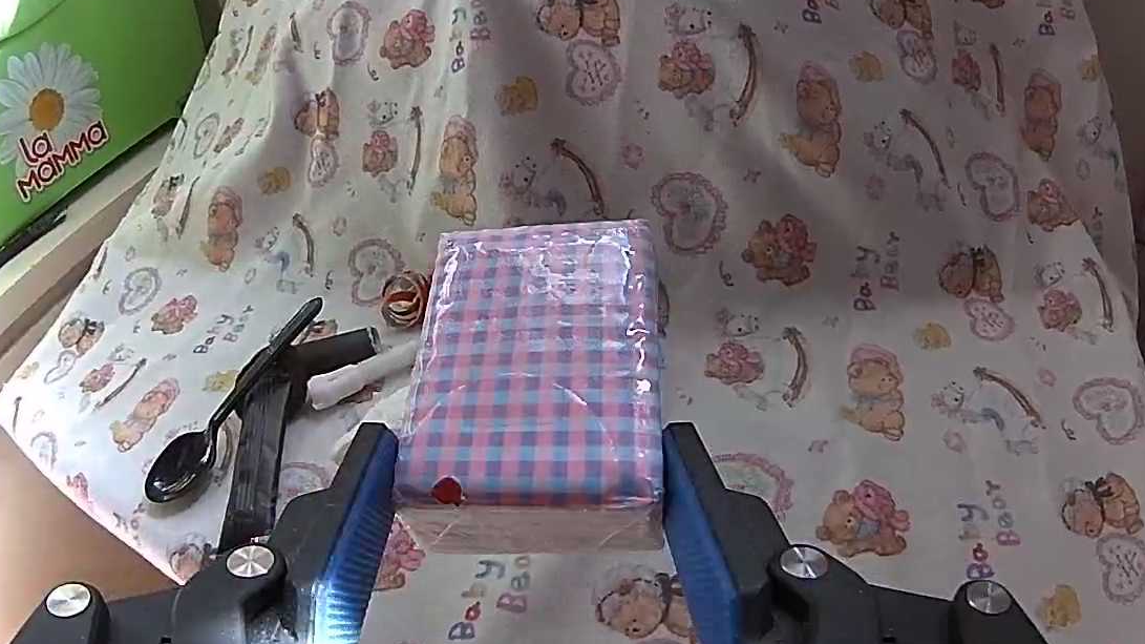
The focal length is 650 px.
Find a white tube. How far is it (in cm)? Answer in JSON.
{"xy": [361, 378], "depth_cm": 26.3}
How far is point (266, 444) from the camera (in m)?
0.24
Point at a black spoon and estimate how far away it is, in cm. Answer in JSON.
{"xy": [193, 457], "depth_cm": 23.3}
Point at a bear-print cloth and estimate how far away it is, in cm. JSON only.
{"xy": [739, 89], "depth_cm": 24.9}
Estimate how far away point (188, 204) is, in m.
0.35
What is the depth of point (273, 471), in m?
0.23
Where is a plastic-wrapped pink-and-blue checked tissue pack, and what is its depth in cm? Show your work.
Pixel: (545, 373)
Edge pixels: (412, 386), (660, 386)
Size in pixels = 660 − 412 = 248 px
Real size ≈ 4.7 cm
Distance = focal length × real size ÷ size in pixels = 650 × 4.7 ÷ 248 = 12.3 cm
